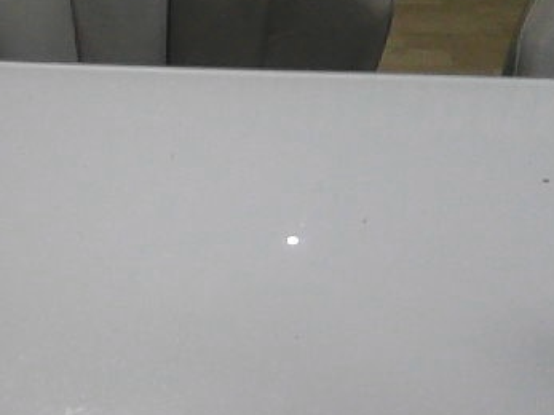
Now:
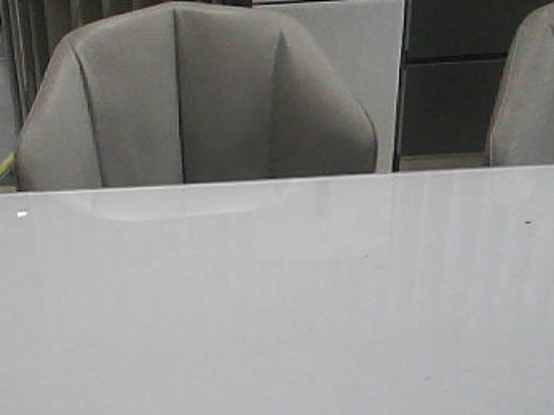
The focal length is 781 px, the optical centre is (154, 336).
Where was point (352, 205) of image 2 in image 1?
[355, 127]
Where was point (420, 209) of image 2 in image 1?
[430, 145]
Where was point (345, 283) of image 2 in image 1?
[337, 263]
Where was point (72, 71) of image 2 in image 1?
out of view
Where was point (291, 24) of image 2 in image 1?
out of view
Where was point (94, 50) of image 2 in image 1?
out of view
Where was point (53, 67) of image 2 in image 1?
out of view
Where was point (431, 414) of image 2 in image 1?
out of view
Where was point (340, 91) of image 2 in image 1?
out of view
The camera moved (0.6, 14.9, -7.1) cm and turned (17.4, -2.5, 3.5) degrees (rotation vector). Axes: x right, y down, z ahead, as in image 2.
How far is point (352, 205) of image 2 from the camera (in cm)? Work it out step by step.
Same point in image 1: (355, 127)
Lens distortion: small
Corrected for the turn = (355, 127) rotated by (-17.4, 2.5, -3.5) degrees = (378, 355)
Parallax in y = 355 − 205 = 150 px
Pixels from centre = 355 − 336 = 19 px
Depth = (focal length × move down − pixels from centre × move ahead) ÷ parallax = (781 × 14.9 − 19 × (-7.1)) ÷ 150 = (11636.9 − (-134.9)) ÷ 150 = 11771.8 ÷ 150 = 78.5 cm
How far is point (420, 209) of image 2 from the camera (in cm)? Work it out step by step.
Same point in image 1: (430, 145)
Lens distortion: small
Corrected for the turn = (430, 145) rotated by (-17.4, 2.5, -3.5) degrees = (455, 368)
Parallax in y = 368 − 209 = 159 px
Pixels from centre = 368 − 336 = 32 px
Depth = (focal length × move down − pixels from centre × move ahead) ÷ parallax = (781 × 14.9 − 32 × (-7.1)) ÷ 159 = (11636.9 − (-227.2)) ÷ 159 = 11864.1 ÷ 159 = 74.6 cm
